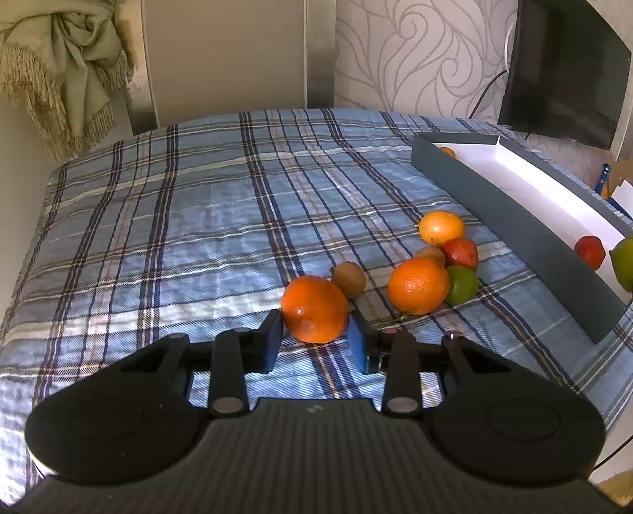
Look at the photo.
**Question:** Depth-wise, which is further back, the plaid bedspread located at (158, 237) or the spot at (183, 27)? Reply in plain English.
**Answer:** The more distant is the spot at (183, 27).

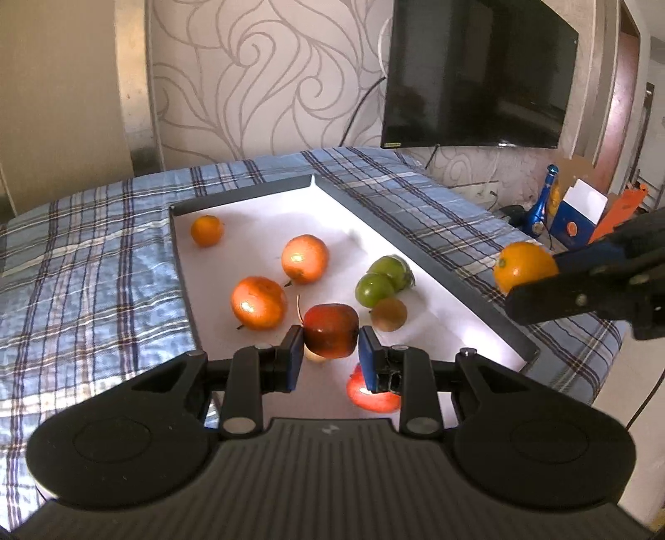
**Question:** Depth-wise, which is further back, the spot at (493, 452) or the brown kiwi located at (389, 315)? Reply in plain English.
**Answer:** The more distant is the brown kiwi located at (389, 315).

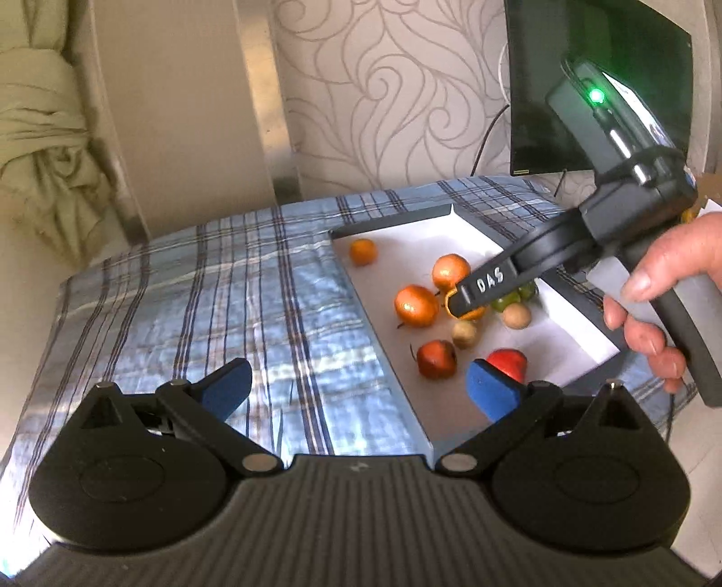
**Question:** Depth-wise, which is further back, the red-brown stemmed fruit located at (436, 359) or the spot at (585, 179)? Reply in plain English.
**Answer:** The more distant is the spot at (585, 179).

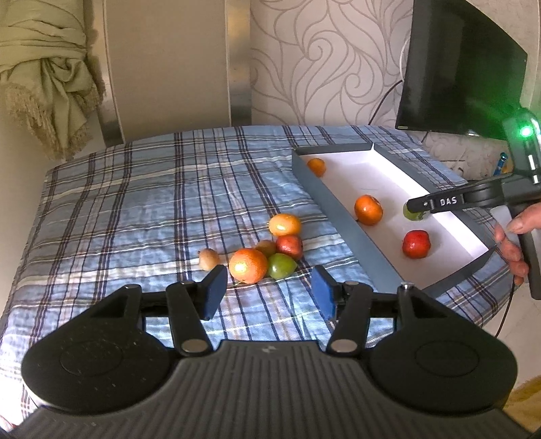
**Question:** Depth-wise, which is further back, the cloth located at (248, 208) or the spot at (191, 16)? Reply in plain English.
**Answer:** The more distant is the spot at (191, 16).

